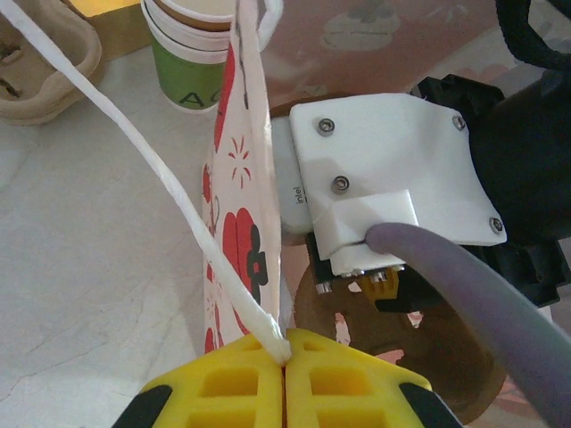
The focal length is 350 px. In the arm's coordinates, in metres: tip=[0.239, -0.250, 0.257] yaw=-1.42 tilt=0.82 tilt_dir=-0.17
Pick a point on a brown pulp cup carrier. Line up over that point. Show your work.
Brown pulp cup carrier: pixel (24, 84)
Going straight down, the gripper lands at: (197, 335)
Gap right in the picture: about -0.162 m
Gap up in the picture: about 0.206 m
Picture right, in the arm's axes = (cos(yaw), sin(yaw)) = (cos(-1.42), sin(-1.42)) = (0.150, -0.989)
Picture up, in the arm's axes = (-sin(yaw), cos(yaw)) = (0.989, 0.150)
Move = gap right * picture right + gap up * picture up = -0.162 * (0.150, -0.989) + 0.206 * (0.989, 0.150) = (0.179, 0.191) m
New position = tip + move = (0.239, -0.250) + (0.179, 0.191) = (0.418, -0.059) m
Length of the move = sqrt(0.179^2 + 0.191^2) = 0.262 m
Lined up before the move (within 0.02 m)? 0.262 >= 0.02, so no
